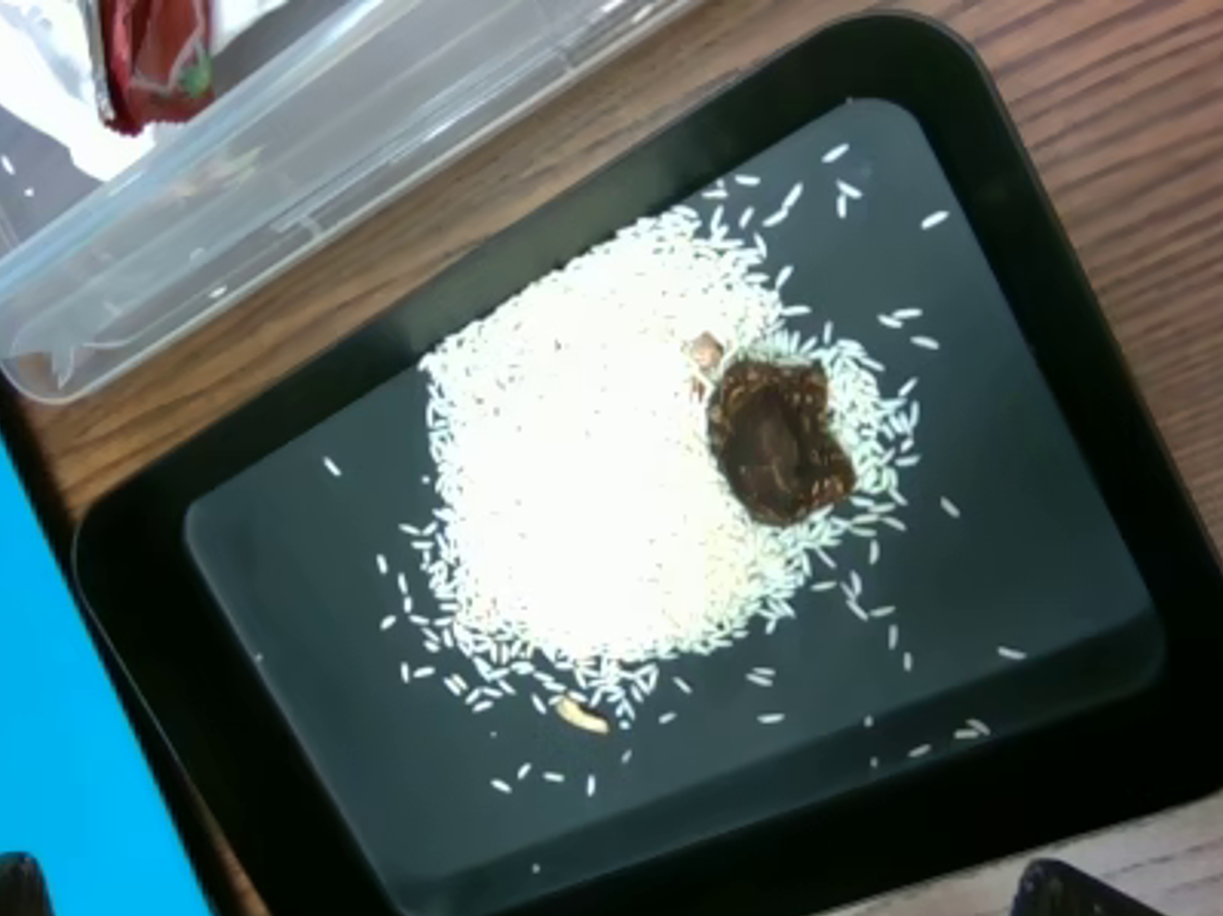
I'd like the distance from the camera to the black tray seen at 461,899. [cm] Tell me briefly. Around 33.1 cm.
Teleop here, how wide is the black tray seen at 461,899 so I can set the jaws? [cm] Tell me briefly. 27.9 cm
